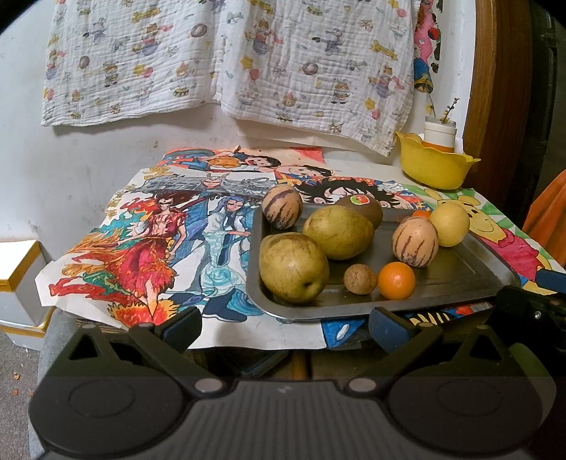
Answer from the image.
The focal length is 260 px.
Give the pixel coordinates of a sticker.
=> column 359, row 200
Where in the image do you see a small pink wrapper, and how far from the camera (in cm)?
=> can't see any small pink wrapper
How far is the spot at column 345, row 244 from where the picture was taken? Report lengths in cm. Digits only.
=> 23.8
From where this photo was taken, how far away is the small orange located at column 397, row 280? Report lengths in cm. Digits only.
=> 19.5
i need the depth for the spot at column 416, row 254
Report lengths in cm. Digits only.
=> 24.1
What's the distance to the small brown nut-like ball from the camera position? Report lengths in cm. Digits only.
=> 20.9
